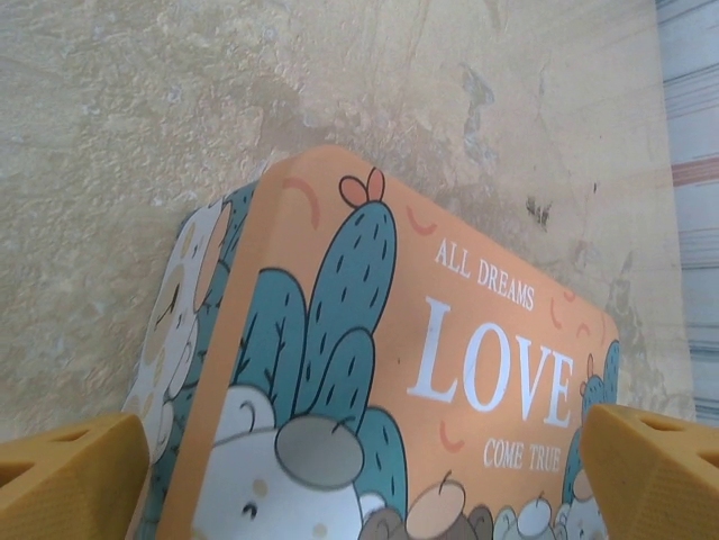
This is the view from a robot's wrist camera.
Depth ordering question: point (670, 502) in front of the beige worktop located at (136, 113) relative to the camera?
Yes

Checking: how far is point (717, 386) from my camera right now, in cm?
54.6 cm

Which is nearer to us in this shot, point (121, 149) or point (592, 522)?
Point (121, 149)

Tell me the distance between the beige worktop located at (136, 113) and point (717, 386). (Unit: cm)
69.0 cm

From where this photo was taken, how far away is point (152, 460), in cm?
9.5 cm

Where along the depth axis is point (216, 206), counting from the camera, in cm?
12.2 cm

Depth to point (581, 188), please. (Unit: cm)
34.3 cm

